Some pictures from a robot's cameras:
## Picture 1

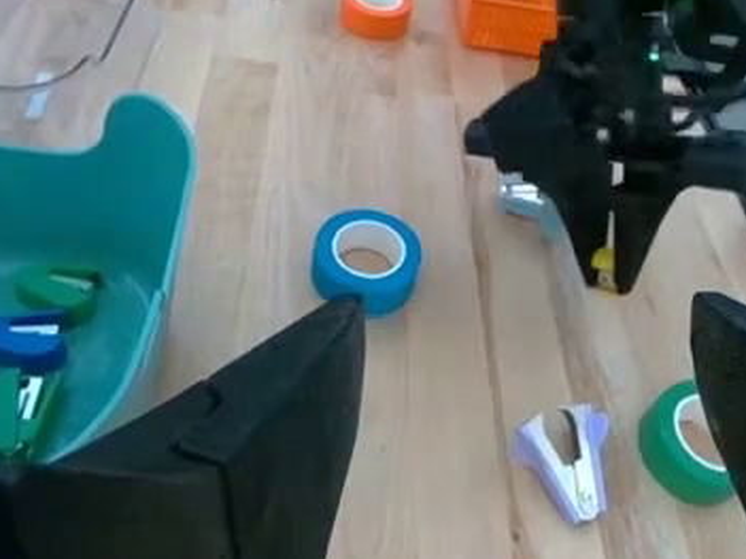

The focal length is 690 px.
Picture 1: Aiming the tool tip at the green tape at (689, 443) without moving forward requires 11 cm to the right and 19 cm down.
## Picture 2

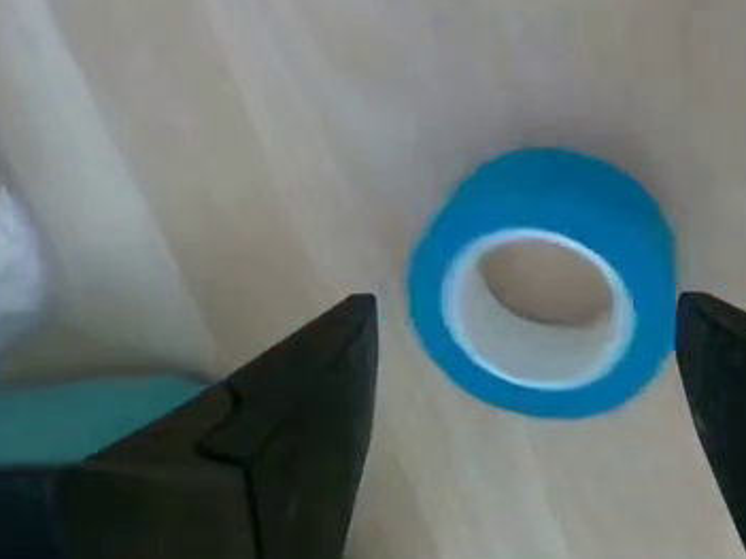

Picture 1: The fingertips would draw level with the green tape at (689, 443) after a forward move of 19 cm.
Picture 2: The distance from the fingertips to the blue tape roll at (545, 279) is 7 cm.
